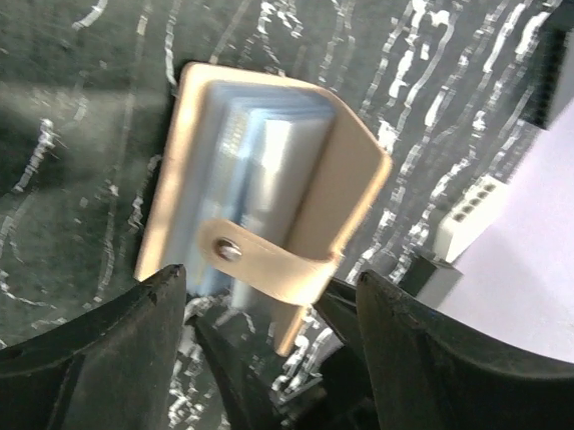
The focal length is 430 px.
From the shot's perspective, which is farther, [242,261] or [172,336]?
[242,261]

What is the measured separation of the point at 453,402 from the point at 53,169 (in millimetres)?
142

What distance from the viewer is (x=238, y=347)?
12.92 inches

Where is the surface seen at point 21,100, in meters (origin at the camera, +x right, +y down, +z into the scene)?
(-0.081, -0.035, 0.130)

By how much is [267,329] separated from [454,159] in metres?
0.24

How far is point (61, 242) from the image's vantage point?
0.17 metres

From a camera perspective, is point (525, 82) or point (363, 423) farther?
point (525, 82)

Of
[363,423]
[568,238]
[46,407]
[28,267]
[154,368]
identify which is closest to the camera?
[46,407]

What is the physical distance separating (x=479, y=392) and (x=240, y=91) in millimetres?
145

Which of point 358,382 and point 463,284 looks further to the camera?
point 463,284

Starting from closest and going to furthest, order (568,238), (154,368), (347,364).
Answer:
(154,368) < (347,364) < (568,238)

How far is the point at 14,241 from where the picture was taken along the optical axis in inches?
6.03

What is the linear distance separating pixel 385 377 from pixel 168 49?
129 mm

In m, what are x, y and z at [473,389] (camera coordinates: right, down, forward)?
(0.027, 0.026, 0.063)

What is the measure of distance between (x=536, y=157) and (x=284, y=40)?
55.9cm

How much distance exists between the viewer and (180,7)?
0.15 m

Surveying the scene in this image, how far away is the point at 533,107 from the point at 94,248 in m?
0.49

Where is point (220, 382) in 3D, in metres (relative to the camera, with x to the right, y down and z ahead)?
(-0.037, 0.094, 0.240)

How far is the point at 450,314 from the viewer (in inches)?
29.43

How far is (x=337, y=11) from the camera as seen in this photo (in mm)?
202

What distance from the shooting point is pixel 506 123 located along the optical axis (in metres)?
0.47

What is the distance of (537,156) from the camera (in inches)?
24.47

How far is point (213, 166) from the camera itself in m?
0.18
